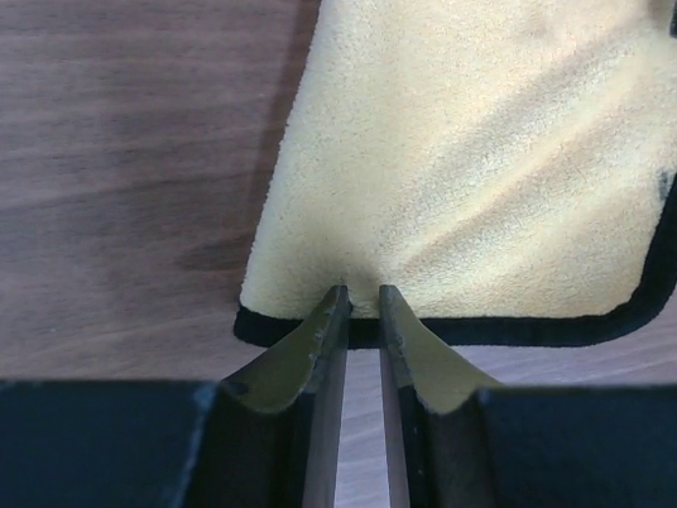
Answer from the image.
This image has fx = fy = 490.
point <44, 487> vs point <547, 29> closest ... point <44, 487>
range to point <163, 138> (cm) ... 13
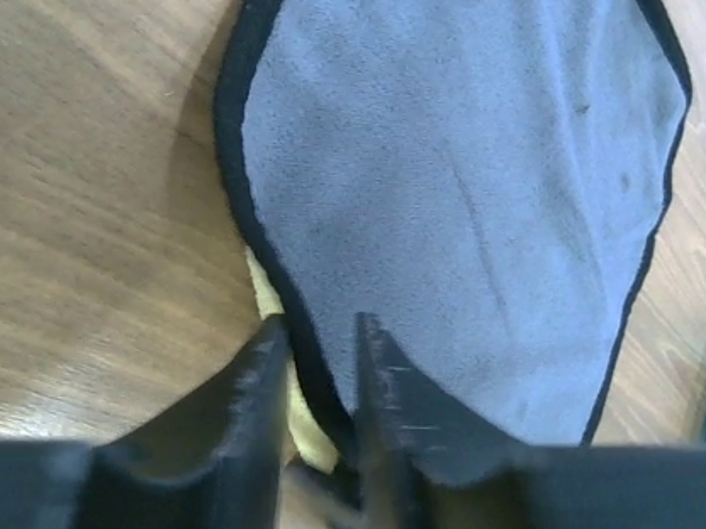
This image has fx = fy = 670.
point <538, 56> vs point <562, 368> closest ... point <538, 56>
range to point <372, 2> (cm) ... 20
